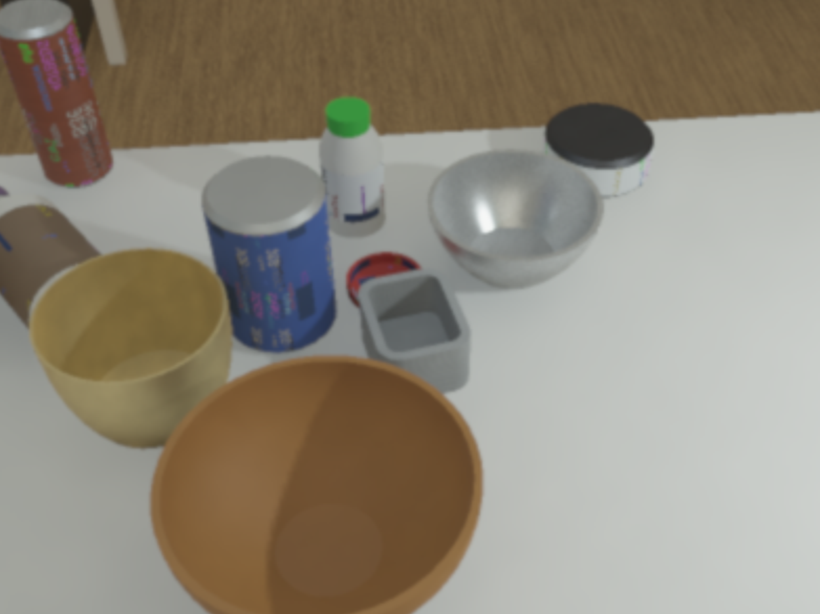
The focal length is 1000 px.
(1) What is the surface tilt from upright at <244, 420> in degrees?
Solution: 22
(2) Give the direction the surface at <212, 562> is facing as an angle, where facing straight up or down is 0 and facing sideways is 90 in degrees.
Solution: 47
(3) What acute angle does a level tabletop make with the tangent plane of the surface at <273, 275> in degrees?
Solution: 90
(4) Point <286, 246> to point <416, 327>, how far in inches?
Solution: 4.6
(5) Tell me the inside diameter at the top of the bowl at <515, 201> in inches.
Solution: 4.4
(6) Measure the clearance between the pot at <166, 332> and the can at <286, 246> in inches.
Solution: 0.4
